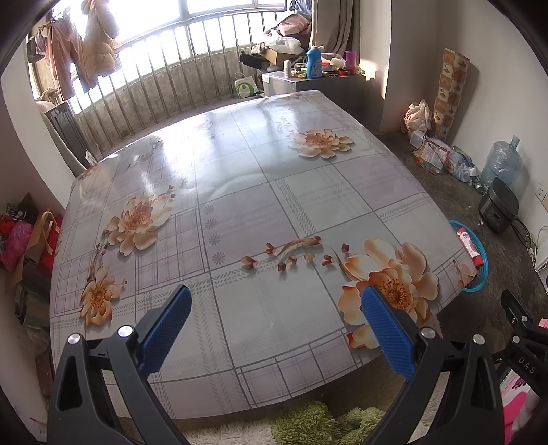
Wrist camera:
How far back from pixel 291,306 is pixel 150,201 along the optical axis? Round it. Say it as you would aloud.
four inches

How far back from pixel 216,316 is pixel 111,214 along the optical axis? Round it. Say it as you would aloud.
four inches

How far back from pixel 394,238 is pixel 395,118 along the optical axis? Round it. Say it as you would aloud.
thirty-six inches

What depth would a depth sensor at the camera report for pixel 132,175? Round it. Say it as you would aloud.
thirteen inches

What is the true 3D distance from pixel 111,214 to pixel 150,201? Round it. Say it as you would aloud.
three inches

